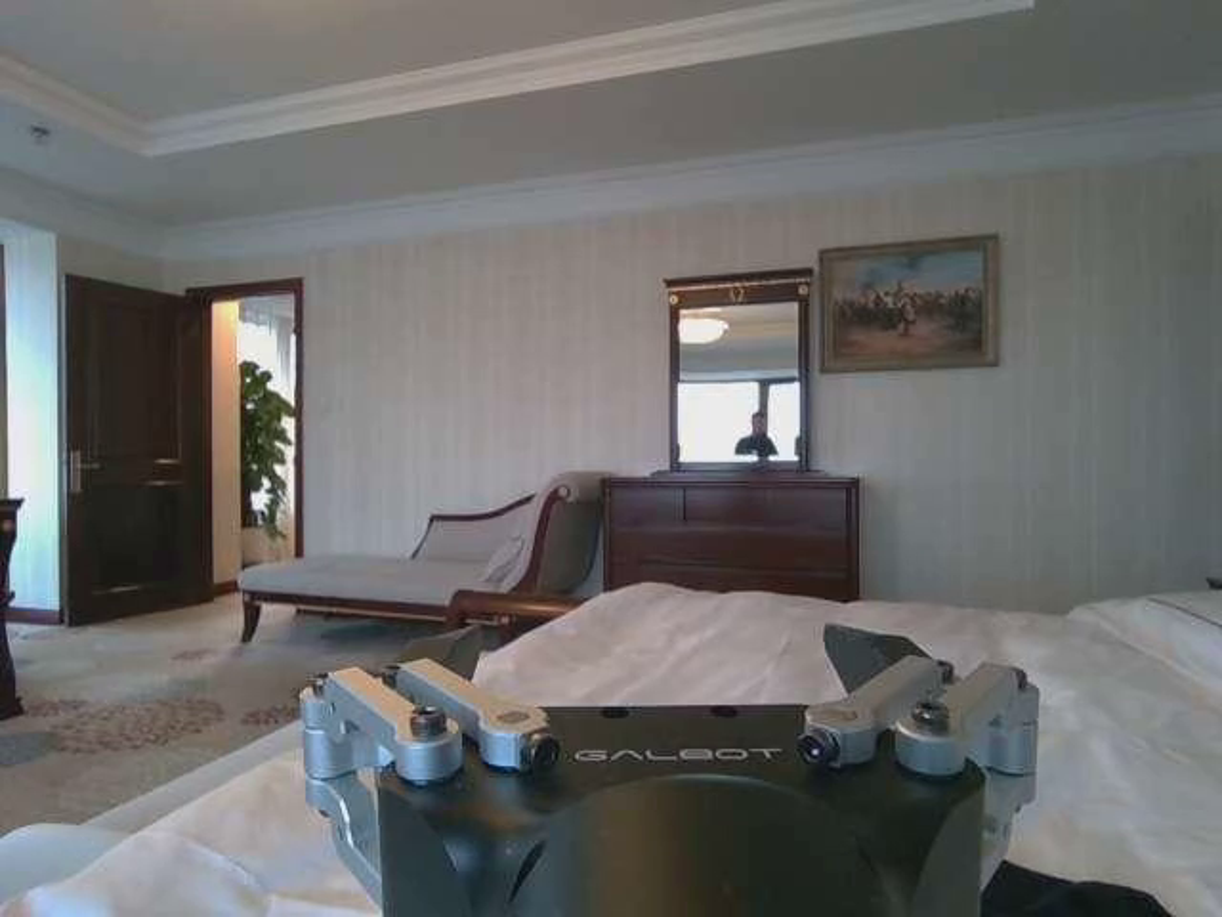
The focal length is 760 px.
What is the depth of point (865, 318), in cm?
356.0
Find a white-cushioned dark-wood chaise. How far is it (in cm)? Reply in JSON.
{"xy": [531, 545], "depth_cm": 331.9}
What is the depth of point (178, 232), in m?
4.77
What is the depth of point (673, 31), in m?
2.83
